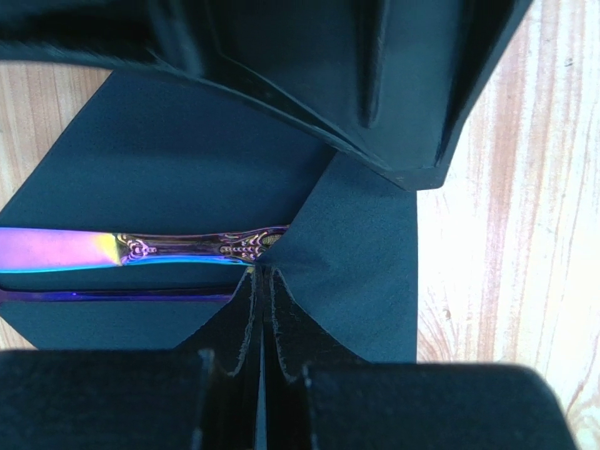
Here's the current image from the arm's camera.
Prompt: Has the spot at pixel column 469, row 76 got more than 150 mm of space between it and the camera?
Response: No.

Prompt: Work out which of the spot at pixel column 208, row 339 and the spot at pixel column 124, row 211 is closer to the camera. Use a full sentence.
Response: Of the two, the spot at pixel column 208, row 339 and the spot at pixel column 124, row 211, the one nearest the camera is the spot at pixel column 208, row 339.

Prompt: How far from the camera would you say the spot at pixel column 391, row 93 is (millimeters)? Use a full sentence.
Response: The camera is separated from the spot at pixel column 391, row 93 by 96 mm.

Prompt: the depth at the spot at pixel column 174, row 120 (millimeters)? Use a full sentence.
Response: The camera sees the spot at pixel column 174, row 120 at a depth of 155 mm.

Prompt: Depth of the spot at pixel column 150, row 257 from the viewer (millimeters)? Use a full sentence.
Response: The depth of the spot at pixel column 150, row 257 is 162 mm.

